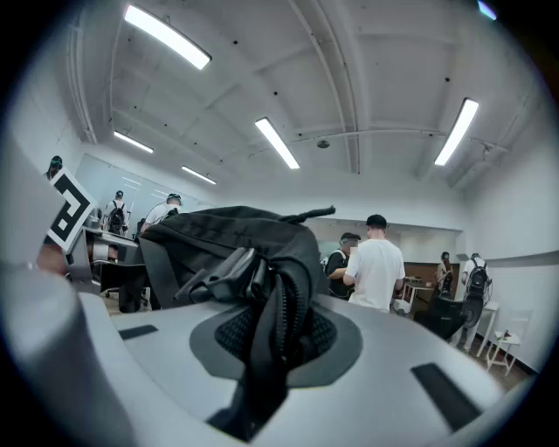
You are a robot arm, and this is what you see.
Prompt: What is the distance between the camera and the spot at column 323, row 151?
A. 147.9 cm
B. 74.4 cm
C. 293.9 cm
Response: C

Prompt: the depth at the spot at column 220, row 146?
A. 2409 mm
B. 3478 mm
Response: B

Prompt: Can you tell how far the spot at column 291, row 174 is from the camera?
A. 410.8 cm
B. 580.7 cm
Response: A

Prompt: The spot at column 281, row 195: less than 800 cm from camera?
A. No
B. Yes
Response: B

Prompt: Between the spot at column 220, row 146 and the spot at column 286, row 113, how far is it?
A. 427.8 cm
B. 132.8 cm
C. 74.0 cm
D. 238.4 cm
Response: D

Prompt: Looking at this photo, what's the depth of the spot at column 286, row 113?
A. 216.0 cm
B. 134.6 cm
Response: A

